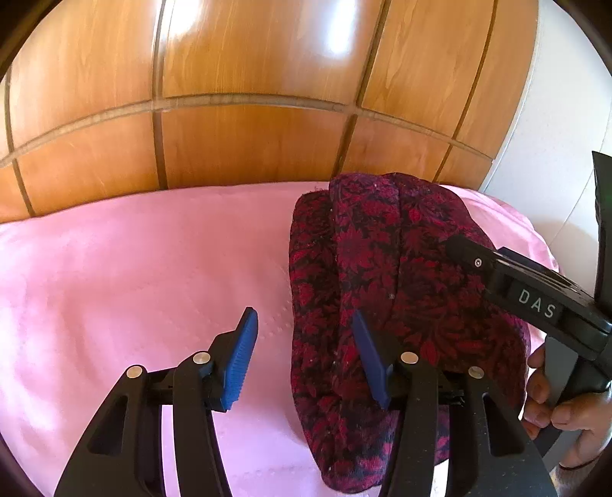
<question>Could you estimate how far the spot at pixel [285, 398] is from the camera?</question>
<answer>172 millimetres.</answer>
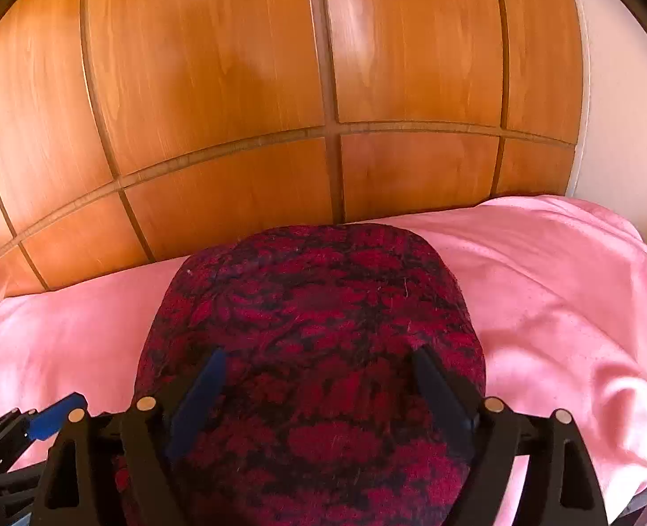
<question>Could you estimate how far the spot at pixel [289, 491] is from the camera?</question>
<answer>73 millimetres.</answer>
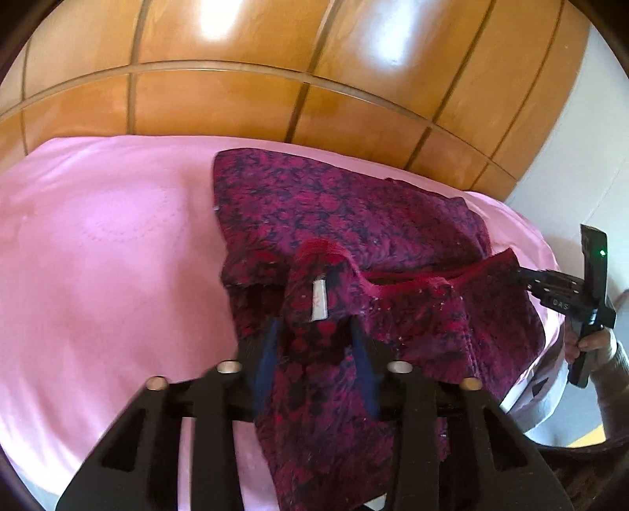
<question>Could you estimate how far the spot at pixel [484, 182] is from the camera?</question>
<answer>783 millimetres.</answer>
